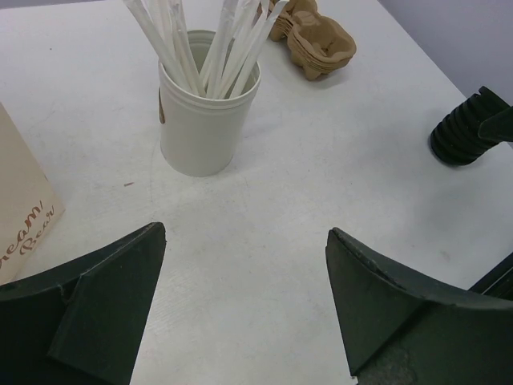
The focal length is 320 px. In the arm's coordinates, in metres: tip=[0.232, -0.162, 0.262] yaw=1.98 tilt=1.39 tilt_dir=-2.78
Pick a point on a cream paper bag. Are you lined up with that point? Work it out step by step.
Cream paper bag: at (19, 216)
Spot straight below the gripper: (197, 310)
Offset right in the image: about -0.178 m
Offset up in the image: about 0.063 m
Image right, in the arm's axes = (cos(yaw), sin(yaw)) = (cos(1.98), sin(1.98)) = (-0.398, 0.917)
Image up, in the arm's axes = (-sin(yaw), cos(yaw)) = (-0.917, -0.398)
Move = offset right * image right + offset up * image up = -0.178 * (-0.398, 0.917) + 0.063 * (-0.917, -0.398) = (0.013, -0.188) m
Goal = tip + move = (0.232, -0.162) + (0.013, -0.188) = (0.245, -0.350) m
Distance to move = sqrt(0.013^2 + (-0.188)^2) = 0.188 m
Lined up (within 0.02 m)? 0.188 >= 0.02, so no
